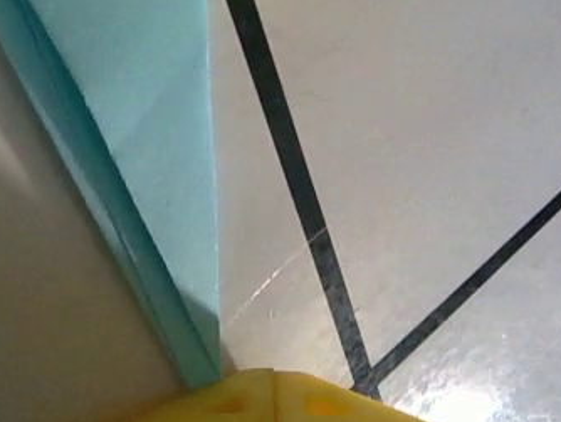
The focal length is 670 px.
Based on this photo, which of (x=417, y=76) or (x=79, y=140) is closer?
(x=79, y=140)

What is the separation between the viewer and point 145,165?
2.97 inches

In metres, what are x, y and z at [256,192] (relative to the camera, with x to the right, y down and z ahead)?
(-0.003, -0.003, 0.088)

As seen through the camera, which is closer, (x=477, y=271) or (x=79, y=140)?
(x=79, y=140)

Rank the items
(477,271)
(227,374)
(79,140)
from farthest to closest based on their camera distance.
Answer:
1. (477,271)
2. (227,374)
3. (79,140)

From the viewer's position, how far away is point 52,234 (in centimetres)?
7.2

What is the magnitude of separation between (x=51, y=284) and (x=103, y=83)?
0.023 meters

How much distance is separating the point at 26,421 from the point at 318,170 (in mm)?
49

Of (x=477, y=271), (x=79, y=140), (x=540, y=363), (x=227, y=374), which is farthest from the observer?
(x=540, y=363)

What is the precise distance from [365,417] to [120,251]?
0.034 metres

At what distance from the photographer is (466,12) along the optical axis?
0.107 m

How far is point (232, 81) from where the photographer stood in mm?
82

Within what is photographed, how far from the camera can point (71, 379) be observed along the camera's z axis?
7.8cm

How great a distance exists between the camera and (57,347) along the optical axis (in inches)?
2.98

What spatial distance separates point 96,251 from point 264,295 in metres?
0.026

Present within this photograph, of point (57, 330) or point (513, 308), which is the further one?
point (513, 308)

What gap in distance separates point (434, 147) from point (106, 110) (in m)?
0.058

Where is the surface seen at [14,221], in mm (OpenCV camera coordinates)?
(-28, 1, 69)

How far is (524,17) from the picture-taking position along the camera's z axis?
117 millimetres

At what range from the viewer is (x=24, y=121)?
0.067 metres

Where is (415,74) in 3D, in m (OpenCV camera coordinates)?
(0.021, -0.021, 0.102)

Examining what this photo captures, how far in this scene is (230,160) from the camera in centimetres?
8.4
